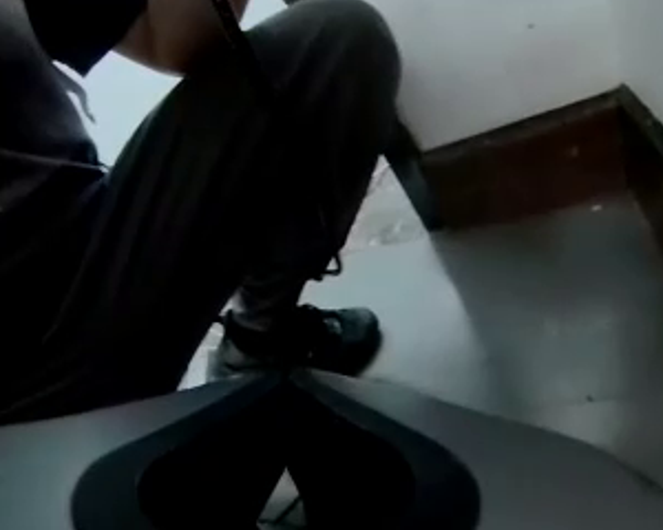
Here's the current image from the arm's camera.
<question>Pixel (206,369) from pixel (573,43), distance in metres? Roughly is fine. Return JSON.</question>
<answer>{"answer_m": 0.69}</answer>
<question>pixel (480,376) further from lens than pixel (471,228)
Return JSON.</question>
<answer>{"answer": false}</answer>
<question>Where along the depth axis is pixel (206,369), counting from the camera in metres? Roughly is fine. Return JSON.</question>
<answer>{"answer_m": 0.50}</answer>
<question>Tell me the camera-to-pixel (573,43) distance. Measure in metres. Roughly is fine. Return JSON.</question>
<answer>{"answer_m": 0.32}</answer>
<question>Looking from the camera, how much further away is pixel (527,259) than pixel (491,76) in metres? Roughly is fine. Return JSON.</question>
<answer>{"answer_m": 0.07}</answer>
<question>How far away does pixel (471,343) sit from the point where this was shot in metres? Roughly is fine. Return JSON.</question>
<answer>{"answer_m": 0.43}</answer>
